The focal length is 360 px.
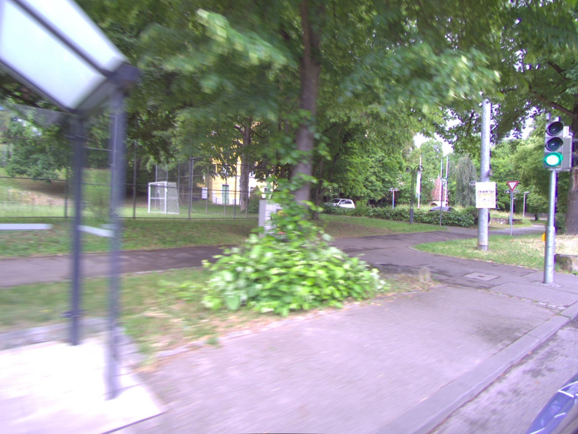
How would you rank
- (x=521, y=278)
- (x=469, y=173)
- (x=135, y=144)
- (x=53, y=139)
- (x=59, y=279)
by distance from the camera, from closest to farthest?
(x=59, y=279) < (x=521, y=278) < (x=53, y=139) < (x=135, y=144) < (x=469, y=173)

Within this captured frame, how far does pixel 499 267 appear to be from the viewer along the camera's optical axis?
358 inches

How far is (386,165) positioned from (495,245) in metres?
45.2

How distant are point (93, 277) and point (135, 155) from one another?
9.77 meters

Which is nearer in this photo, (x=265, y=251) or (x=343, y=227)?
(x=265, y=251)

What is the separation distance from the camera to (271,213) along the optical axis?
5678 mm

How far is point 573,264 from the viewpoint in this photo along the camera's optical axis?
359 inches

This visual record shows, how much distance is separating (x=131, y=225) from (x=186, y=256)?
13.7ft

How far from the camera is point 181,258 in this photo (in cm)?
842

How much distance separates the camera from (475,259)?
33.8 ft

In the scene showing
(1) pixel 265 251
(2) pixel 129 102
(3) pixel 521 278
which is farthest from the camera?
(3) pixel 521 278

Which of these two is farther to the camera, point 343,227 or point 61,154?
point 343,227

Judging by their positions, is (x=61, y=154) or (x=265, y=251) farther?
(x=61, y=154)

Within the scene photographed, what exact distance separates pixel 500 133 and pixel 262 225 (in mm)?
20992

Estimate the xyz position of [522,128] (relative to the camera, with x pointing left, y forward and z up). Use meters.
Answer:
(-13.25, 20.60, 4.83)

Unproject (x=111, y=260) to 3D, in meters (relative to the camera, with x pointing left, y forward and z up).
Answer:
(3.88, 7.76, -0.91)

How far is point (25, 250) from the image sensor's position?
8232 mm

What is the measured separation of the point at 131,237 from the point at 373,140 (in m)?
8.80

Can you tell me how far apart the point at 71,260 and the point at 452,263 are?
9.10 m

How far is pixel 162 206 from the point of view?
26082 millimetres

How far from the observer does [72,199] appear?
11.8m

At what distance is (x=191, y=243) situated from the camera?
10876mm

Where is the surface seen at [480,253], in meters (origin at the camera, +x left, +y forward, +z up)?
(-5.80, 11.02, -1.07)
